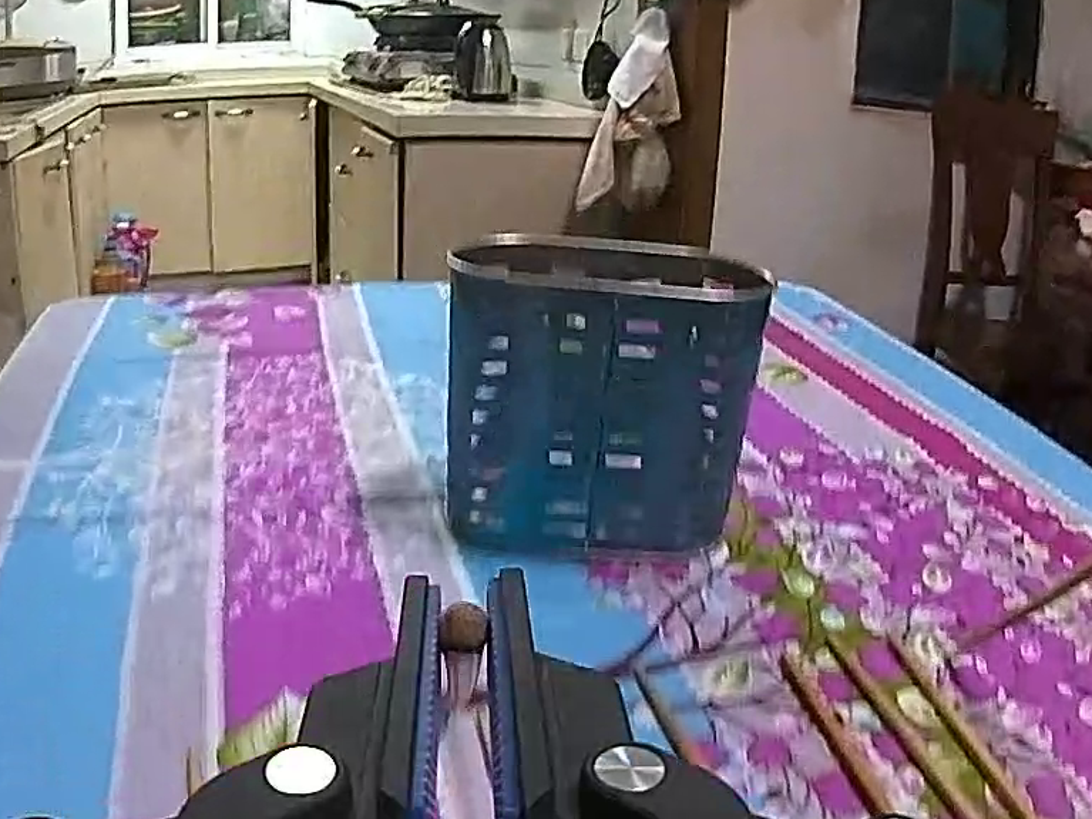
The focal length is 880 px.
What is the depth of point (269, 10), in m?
3.416
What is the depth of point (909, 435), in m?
0.567
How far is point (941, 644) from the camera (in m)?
0.357
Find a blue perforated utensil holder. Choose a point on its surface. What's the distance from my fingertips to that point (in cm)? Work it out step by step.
Where the fingertips would meet: at (455, 596), depth: about 13.1 cm
Blue perforated utensil holder: at (608, 395), depth: about 39.6 cm
Ahead = object depth - fingertip depth = 39.6 - 13.1 = 26.5 cm
Right of the fingertips: about 6.9 cm
Down from the fingertips: about -2.2 cm
Distance = sqrt(ahead^2 + right^2 + down^2) = sqrt(26.5^2 + 6.9^2 + (-2.2)^2) = 27.5 cm
